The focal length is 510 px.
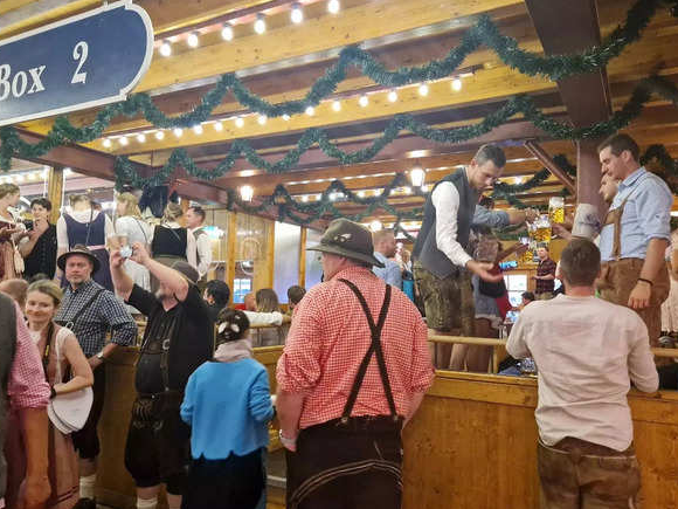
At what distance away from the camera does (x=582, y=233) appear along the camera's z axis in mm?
3006

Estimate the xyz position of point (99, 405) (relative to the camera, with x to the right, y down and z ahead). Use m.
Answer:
(-1.76, 1.11, 3.80)

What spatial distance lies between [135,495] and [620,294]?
11.8 feet

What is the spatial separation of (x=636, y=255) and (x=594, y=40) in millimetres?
1804

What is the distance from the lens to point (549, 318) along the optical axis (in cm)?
216

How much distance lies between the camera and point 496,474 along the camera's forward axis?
274 cm

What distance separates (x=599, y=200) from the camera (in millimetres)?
5765

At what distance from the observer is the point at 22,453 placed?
207cm

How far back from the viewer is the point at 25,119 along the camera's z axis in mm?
2500

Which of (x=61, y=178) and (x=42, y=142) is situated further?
(x=61, y=178)

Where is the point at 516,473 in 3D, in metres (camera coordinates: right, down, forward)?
(0.94, 1.16, 2.69)

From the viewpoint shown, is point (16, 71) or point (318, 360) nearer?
point (318, 360)

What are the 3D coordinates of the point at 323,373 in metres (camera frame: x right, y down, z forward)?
(-0.06, 0.45, 1.94)

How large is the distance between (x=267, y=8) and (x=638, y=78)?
3.77 metres

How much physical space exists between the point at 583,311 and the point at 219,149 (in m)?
7.34

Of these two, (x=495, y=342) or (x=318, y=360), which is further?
(x=495, y=342)

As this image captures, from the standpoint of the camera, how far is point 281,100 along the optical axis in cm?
657

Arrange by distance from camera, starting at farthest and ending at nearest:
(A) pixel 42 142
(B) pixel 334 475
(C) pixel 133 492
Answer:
(A) pixel 42 142 > (C) pixel 133 492 > (B) pixel 334 475

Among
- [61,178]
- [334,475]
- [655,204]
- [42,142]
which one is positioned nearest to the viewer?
[334,475]

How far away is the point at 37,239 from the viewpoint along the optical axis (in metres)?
5.18

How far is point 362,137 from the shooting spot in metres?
7.68

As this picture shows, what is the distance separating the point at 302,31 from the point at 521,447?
411 centimetres

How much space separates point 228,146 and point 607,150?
21.8 feet
